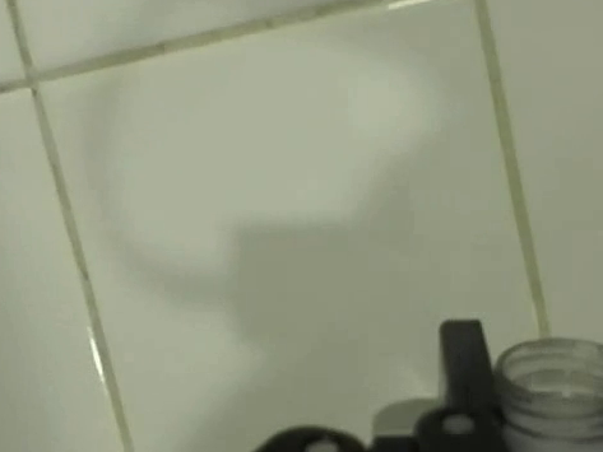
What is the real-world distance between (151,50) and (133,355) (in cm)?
7.7

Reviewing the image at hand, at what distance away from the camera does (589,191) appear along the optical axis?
211 mm

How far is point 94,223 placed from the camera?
24.4 cm

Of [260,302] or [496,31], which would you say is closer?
[496,31]

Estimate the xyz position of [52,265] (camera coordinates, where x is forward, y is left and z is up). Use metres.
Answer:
(0.248, 0.063, -0.010)

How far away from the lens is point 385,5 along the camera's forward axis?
0.219 metres

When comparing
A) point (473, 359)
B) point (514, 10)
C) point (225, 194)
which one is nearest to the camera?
point (473, 359)

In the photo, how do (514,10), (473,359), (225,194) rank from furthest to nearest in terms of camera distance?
(225,194) > (514,10) > (473,359)

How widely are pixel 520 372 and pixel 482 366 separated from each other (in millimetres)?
19

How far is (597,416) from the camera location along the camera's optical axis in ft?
0.486

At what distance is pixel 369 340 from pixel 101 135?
84mm

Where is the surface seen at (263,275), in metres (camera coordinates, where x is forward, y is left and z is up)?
(0.234, 0.009, -0.012)

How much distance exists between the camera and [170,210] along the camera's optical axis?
0.781 ft

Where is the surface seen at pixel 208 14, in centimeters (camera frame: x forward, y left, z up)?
(23.0, 2.2, 5.1)

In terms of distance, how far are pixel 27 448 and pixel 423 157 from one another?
0.132 metres

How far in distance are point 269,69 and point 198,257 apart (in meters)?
0.050

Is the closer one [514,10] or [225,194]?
[514,10]

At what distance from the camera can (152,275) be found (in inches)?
9.50

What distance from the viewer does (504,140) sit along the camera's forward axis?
215 millimetres

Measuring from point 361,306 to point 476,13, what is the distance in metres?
0.074

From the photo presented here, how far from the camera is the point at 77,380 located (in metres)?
0.250

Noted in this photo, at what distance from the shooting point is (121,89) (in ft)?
0.780

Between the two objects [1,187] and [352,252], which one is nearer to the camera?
[352,252]
